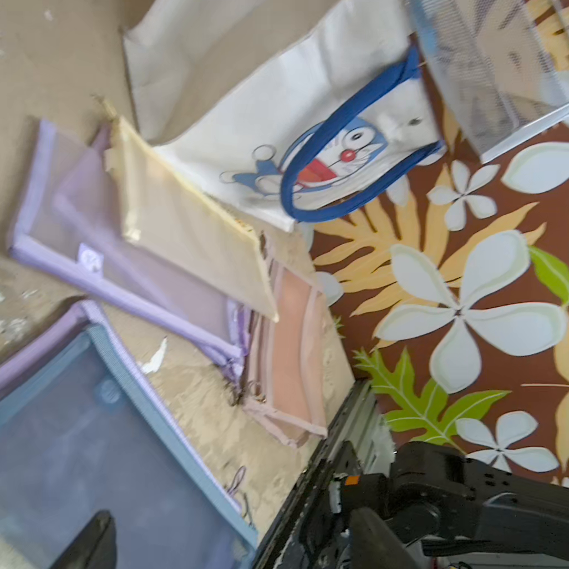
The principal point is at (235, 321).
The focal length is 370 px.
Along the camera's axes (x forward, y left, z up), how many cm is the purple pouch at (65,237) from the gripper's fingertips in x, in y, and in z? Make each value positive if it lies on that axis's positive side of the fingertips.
(15.9, 11.6, 10.4)
